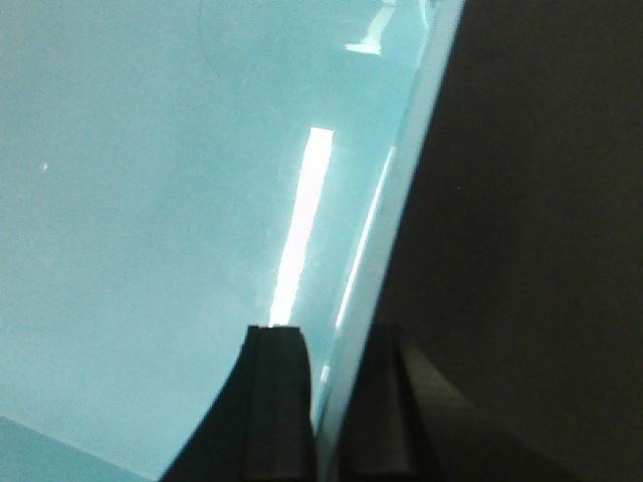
1. How far into the scene is pixel [538, 193], counting from the camera?
A. 27 centimeters
B. 62 centimeters
C. 18 centimeters
D. 41 centimeters
D.
2. How much farther away does pixel [565, 373] sit than pixel [125, 309]?
A. 23 centimeters
B. 16 centimeters
C. 7 centimeters
D. 11 centimeters
B.
3. I want to know how far pixel [279, 153] is from the camera.
A. 12 centimeters
B. 21 centimeters
C. 37 centimeters
D. 7 centimeters
B.
4. How far is pixel [212, 424] from where the picture was taken?
A. 8 centimeters
B. 58 centimeters
C. 15 centimeters
D. 30 centimeters
A.
5. Estimate the camera's range to pixel [410, 55].
A. 3 centimeters
B. 11 centimeters
C. 22 centimeters
D. 6 centimeters
C.
6. Say whether pixel [86, 396] is located less than 10 centimeters from the camera that shot this.
A. Yes
B. No
B.
